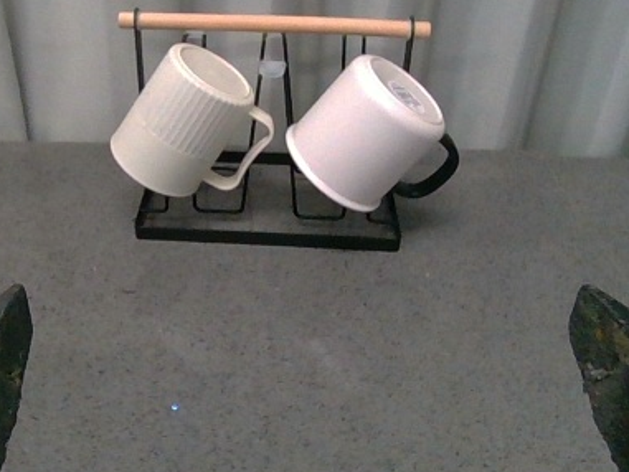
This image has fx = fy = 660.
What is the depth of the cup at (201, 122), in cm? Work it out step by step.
True size ≈ 11.5 cm
Endpoints: (155, 191), (237, 69)
Size in pixels = √((237 − 155)² + (191 − 69)²) = 147 px
Distance = focal length × true size / size in pixels = 660 × 11.5 / 147 = 51.6 cm
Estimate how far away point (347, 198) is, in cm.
49.5
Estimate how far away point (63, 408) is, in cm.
41.7
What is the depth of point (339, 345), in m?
0.461
